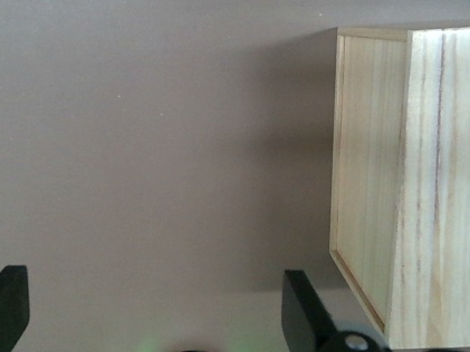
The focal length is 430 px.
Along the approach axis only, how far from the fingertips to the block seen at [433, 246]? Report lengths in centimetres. ~26.9 centimetres
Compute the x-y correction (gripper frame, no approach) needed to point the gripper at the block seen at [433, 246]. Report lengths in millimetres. right 266 millimetres, down 79 millimetres
